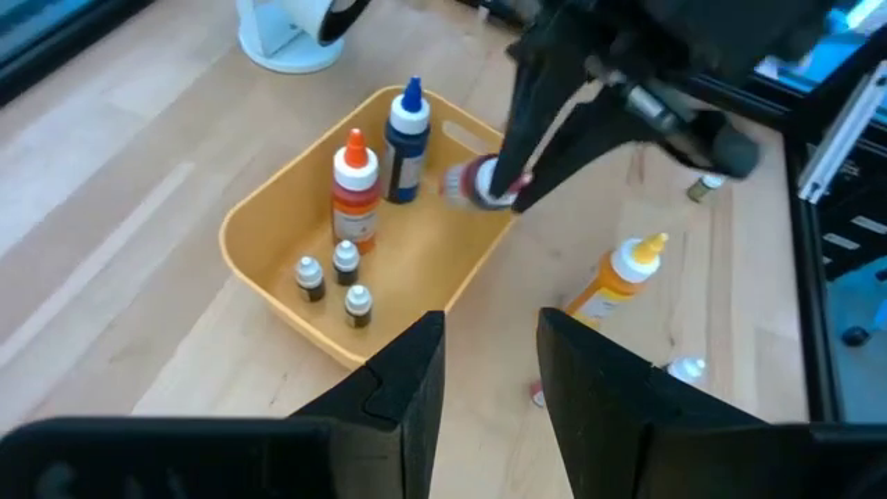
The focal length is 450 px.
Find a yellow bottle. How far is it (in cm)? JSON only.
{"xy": [629, 264], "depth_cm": 29.4}
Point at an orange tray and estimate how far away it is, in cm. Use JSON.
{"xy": [438, 240], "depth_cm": 38.0}
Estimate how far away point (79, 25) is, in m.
0.407
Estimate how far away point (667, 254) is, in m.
0.425
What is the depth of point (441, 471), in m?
0.292
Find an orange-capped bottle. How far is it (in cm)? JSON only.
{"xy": [355, 161], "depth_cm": 27.0}
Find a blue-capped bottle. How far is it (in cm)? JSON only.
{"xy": [408, 129], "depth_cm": 30.8}
